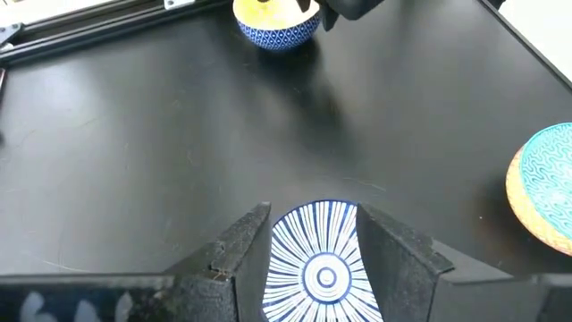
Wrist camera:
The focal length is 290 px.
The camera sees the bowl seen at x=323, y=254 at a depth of 27.4 cm.
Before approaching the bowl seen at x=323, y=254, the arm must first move 2.3 cm to the right and 11.9 cm down.
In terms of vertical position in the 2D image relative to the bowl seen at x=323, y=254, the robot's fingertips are further up.
